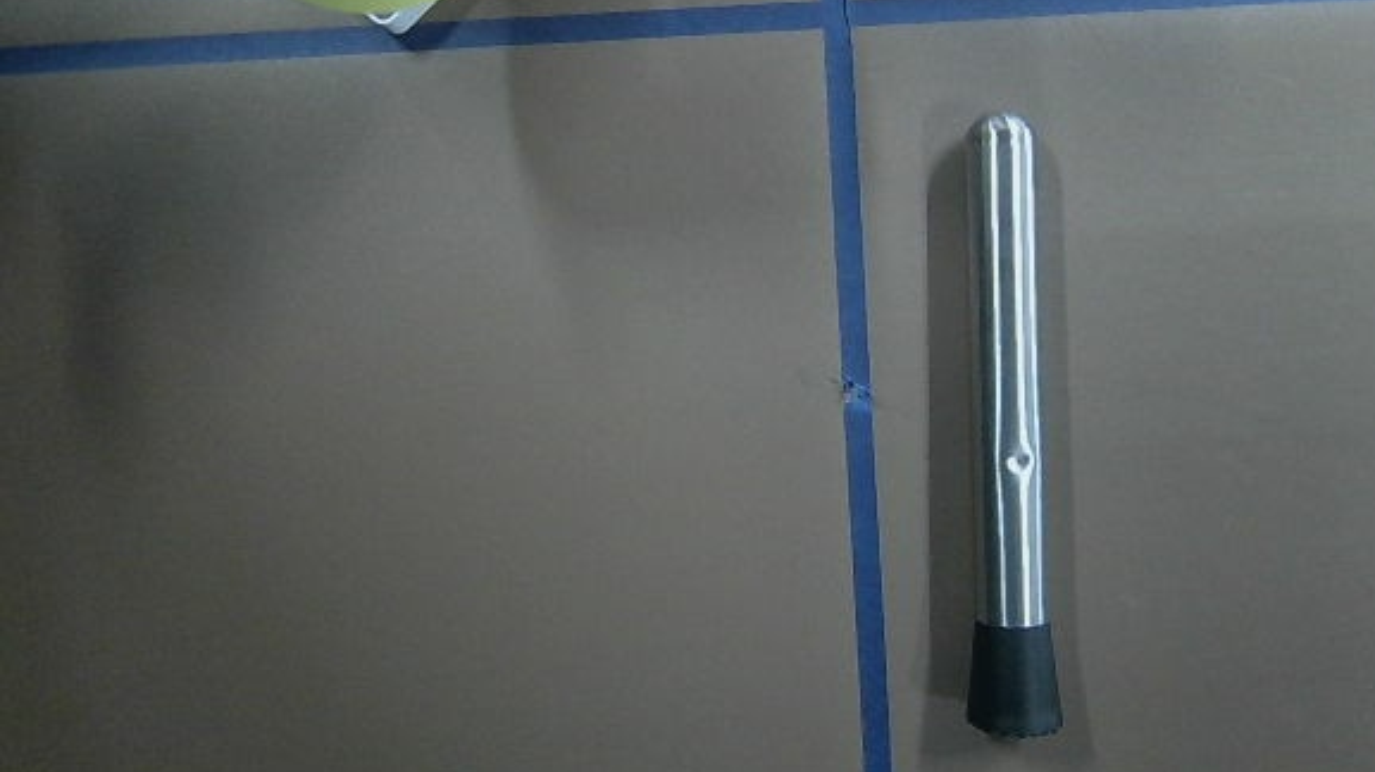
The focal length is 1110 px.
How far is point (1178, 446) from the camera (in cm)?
39.0
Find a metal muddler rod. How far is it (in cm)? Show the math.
Pixel: (1013, 687)
Endpoints: (1015, 117), (1015, 737)
Span in the image = 737 - 117 = 620 px
True span ~ 20.5 cm
Distance from the camera = focal length * true span / span in the image = 1110 * 20.5 / 620 = 36.7 cm
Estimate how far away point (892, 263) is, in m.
0.389
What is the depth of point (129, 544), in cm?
38.7
